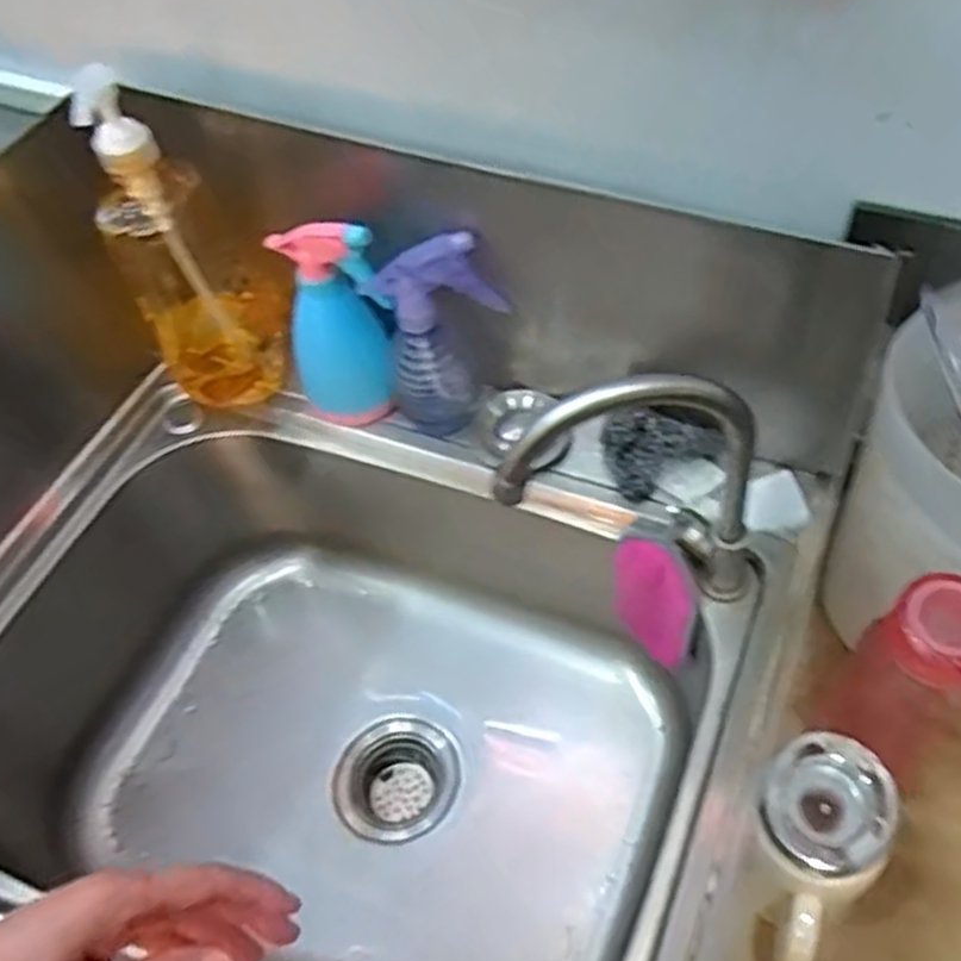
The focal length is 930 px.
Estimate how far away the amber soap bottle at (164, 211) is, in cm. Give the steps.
Edges: (100, 64), (267, 402)
Actual span ≈ 29.8 cm
Span in the image = √((267 − 100)² + (402 − 64)²) = 377 px
Depth = focal length × actual span ÷ span in the image = 930 × 29.8 ÷ 377 = 73.5 cm
